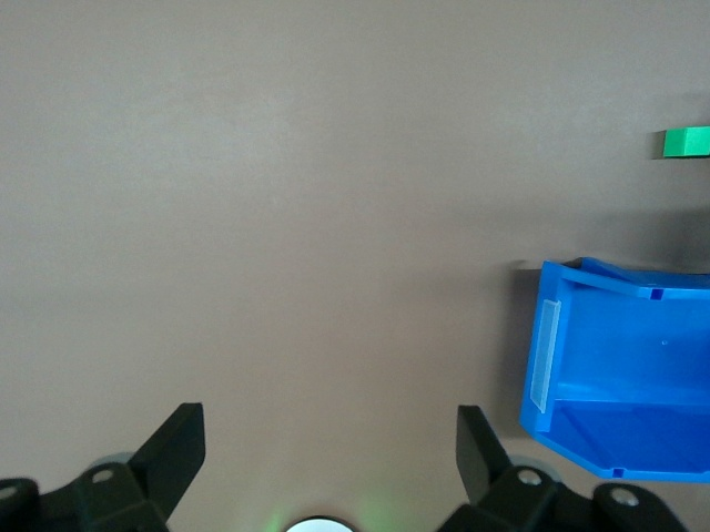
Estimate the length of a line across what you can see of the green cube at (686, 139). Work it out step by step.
Physical size ≈ 3.6 cm
Endpoints: (686, 128), (686, 157)
Size in the image = 157 - 128 = 29 px
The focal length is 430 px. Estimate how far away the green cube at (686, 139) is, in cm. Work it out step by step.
Distance = focal length · physical size / size in the image = 430 · 3.6 / 29 = 53.4 cm
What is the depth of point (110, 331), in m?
0.633
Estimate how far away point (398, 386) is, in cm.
63.9
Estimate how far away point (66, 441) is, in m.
0.676
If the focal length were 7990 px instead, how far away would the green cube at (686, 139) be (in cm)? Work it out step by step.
Distance = focal length · physical size / size in the image = 7990 · 3.6 / 29 = 991.9 cm
